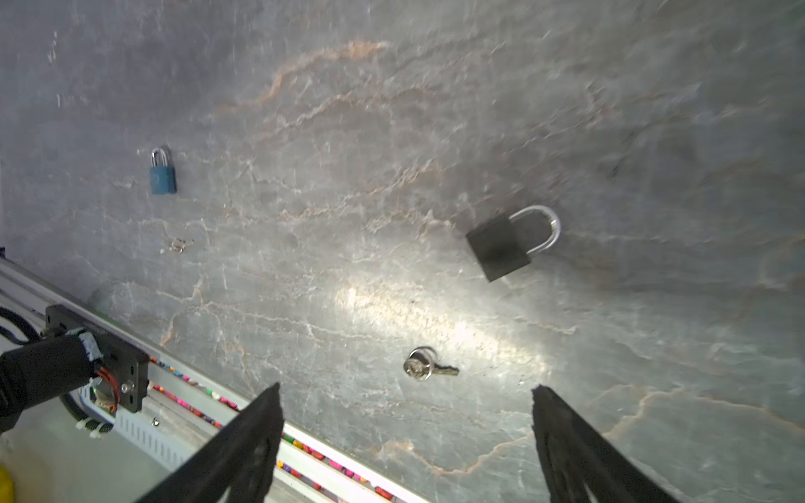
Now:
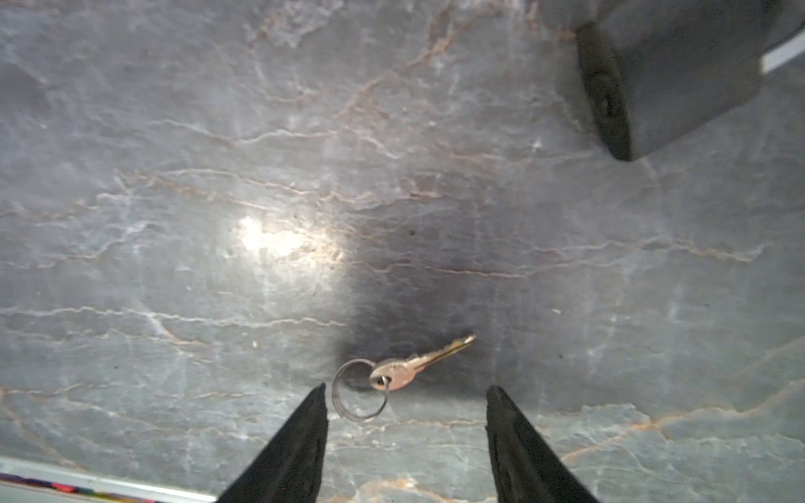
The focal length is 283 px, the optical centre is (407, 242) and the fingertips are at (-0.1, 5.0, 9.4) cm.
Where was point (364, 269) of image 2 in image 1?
[393, 315]
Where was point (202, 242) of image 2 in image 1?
[334, 296]
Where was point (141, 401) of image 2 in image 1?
[294, 367]
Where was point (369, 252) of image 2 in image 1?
[396, 308]
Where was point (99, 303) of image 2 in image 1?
[291, 317]
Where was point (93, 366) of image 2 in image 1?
[281, 346]
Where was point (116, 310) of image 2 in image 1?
[296, 321]
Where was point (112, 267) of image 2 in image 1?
[300, 303]
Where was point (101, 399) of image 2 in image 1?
[279, 363]
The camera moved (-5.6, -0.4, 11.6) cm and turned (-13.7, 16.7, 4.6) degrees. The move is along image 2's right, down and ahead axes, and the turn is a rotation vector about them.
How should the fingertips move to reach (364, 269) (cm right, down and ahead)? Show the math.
In image 1: (393, 315)
Lens distortion: small
Corrected for the turn = (393, 315) rotated by (13.7, -16.7, -4.6) degrees = (312, 252)
Shift in x = 312 - 364 = -52 px
Pixels from centre = 312 - 407 = -95 px
Depth = (focal length · move right - pixels from centre · move ahead) / shift = (283 · (-5.6) - (-95) · 11.6) / (-52) = (-1584.8 - (-1102)) / (-52) = -482.8 / (-52) = 9.3 cm
Right of the camera = (x - centre x) · depth / focal length = (364 - 407) · 9.3 / 283 = -1.4 cm
Down from the camera = (y - centre y) · depth / focal length = (269 - 242) · 9.3 / 283 = 0.9 cm
From the fingertips = (right, down, depth) - fingertips = (-1.4, 0.9, 9.3) - (-0.1, 5.0, 9.4) = (-1.3, -4.1, -0.1) cm
Would closing now pinch that exact spot? no
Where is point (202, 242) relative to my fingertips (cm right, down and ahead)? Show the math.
In image 1: (334, 296)
Lens distortion: small
Corrected for the turn = (334, 296) rotated by (13.7, -16.7, -4.6) degrees = (241, 240)
Shift in x = 241 - 202 = 39 px
Pixels from centre = 241 - 407 = -166 px
Depth = (focal length · move right - pixels from centre · move ahead) / shift = (283 · (-5.6) - (-166) · 11.6) / 39 = (-1584.8 - (-1925.6)) / 39 = 340.8 / 39 = 8.7 cm
Right of the camera = (x - centre x) · depth / focal length = (202 - 407) · 8.7 / 283 = -6.3 cm
Down from the camera = (y - centre y) · depth / focal length = (242 - 242) · 8.7 / 283 = 0.0 cm
From the fingertips = (right, down, depth) - fingertips = (-6.3, 0.0, 8.7) - (-0.1, 5.0, 9.4) = (-6.2, -5.0, -0.7) cm
Would closing now pinch that exact spot? no
